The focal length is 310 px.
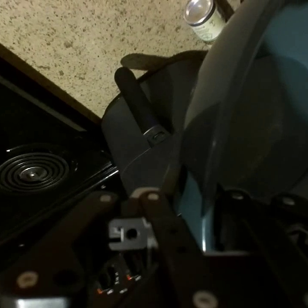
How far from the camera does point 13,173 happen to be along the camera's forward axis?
0.601 m

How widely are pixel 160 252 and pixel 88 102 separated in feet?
1.799

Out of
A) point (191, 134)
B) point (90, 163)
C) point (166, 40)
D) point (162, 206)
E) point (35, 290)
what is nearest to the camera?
point (35, 290)

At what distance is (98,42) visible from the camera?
0.507 meters

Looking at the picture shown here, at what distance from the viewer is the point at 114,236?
0.358 feet

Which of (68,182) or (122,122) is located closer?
(122,122)

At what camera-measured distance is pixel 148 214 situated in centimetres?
11.0

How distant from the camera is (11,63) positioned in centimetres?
47.7

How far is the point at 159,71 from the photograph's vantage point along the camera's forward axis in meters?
0.589

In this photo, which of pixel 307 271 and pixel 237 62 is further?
pixel 237 62

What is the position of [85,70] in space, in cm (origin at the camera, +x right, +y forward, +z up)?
(-12.0, 54.1, 14.6)

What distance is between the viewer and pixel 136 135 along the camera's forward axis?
55.6 cm

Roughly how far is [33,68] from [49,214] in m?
0.407

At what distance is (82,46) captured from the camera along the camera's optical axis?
0.500 m

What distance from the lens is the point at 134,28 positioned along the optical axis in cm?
51.4

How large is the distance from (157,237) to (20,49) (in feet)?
1.510

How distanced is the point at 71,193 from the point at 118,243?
660mm

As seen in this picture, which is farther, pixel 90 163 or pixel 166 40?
pixel 90 163

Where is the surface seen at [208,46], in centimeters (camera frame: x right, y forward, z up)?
(10.0, 59.7, 20.1)

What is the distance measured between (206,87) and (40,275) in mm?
98

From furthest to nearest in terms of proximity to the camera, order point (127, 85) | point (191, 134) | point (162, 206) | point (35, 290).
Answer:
point (127, 85) → point (191, 134) → point (162, 206) → point (35, 290)

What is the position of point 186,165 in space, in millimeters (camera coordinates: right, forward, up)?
(15, 148, -6)

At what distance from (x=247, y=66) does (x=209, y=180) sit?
46mm
